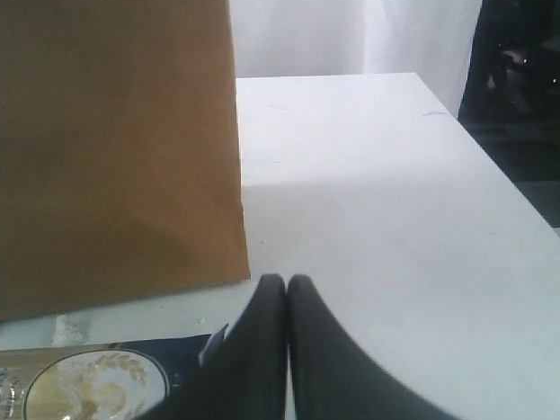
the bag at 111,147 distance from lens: 24.9 centimetres
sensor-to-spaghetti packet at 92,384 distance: 27.9 centimetres
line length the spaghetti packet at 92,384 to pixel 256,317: 23.2 centimetres
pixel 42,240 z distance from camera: 28.5 centimetres
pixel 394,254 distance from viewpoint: 38.7 centimetres
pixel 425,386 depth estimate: 28.9 centimetres
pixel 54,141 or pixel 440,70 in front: pixel 54,141
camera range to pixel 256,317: 9.3 centimetres
